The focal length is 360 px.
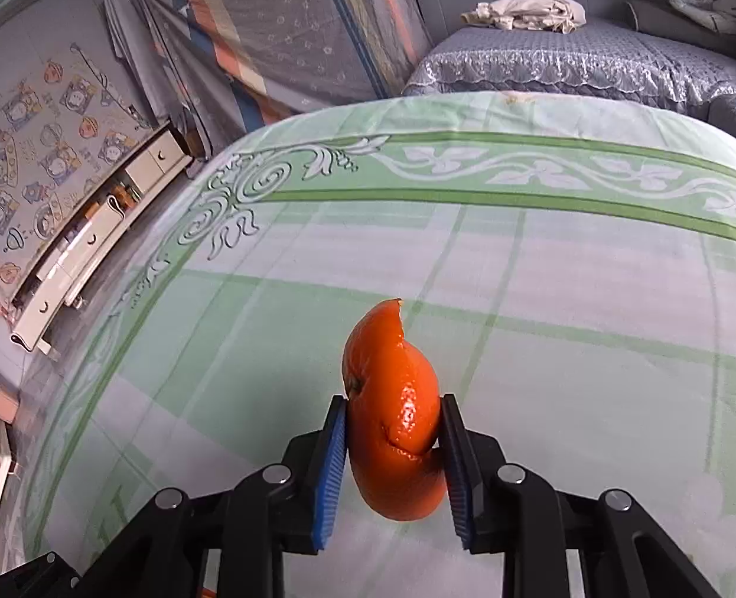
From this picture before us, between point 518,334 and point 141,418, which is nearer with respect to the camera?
point 518,334

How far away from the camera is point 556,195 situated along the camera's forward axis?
22.8 cm

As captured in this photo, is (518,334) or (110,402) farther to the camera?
(110,402)

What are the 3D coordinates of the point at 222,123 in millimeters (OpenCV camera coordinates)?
(-1011, -1197, 2138)

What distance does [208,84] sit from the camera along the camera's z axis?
189.6cm

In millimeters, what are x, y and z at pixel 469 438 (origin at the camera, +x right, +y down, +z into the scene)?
(28, 39, 92)

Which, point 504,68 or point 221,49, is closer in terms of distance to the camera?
point 504,68

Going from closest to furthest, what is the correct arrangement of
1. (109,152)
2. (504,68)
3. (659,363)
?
(659,363)
(504,68)
(109,152)

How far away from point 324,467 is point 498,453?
0.04 m

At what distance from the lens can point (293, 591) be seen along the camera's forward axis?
0.435 feet

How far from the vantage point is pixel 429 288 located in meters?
0.22

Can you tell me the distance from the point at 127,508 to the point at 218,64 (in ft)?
7.67

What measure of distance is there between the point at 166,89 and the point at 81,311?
1.67 meters

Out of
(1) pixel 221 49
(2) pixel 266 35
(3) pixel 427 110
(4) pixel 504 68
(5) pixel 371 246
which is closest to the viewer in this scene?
(5) pixel 371 246

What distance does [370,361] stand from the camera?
0.378 ft

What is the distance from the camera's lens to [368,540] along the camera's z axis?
14.1cm

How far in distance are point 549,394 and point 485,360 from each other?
3.8cm

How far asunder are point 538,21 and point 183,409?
5.270 feet

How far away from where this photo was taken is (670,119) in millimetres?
237

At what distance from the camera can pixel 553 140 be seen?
0.27m

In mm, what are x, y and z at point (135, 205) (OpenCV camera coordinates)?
(-1745, -707, 2246)

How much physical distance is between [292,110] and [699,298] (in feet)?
7.00

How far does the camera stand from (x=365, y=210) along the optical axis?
0.941 feet
